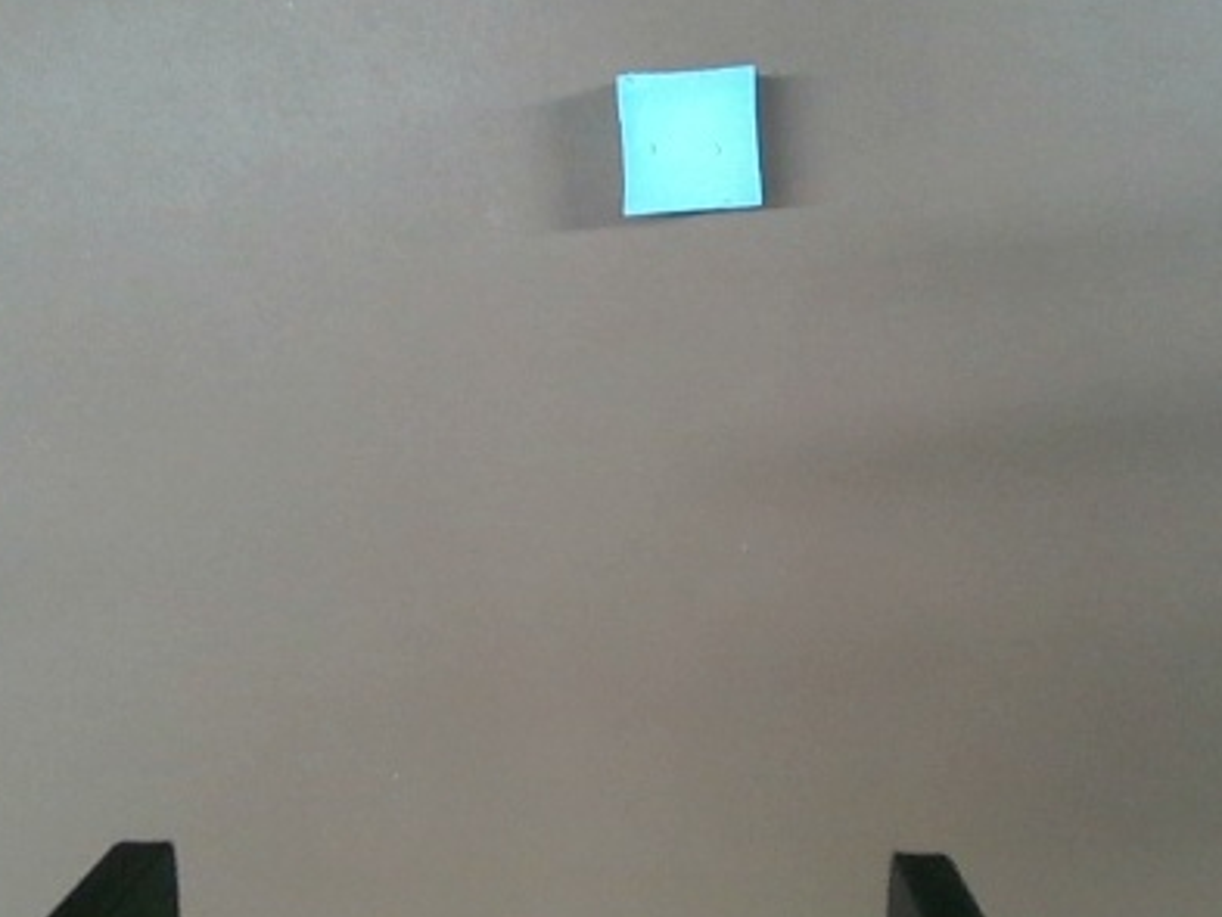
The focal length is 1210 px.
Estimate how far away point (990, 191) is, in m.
0.575
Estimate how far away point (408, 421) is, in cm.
61.3
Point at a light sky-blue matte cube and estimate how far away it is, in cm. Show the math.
Position in the image: (685, 119)
Edge pixels: (686, 73), (697, 210)
Span in pixels = sqrt((697 - 686)^2 + (210 - 73)^2) = 137 px
Actual span: about 5.7 cm
Depth = focal length * actual span / span in pixels = 1210 * 5.7 / 137 = 50.3 cm
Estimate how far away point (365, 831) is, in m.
0.672
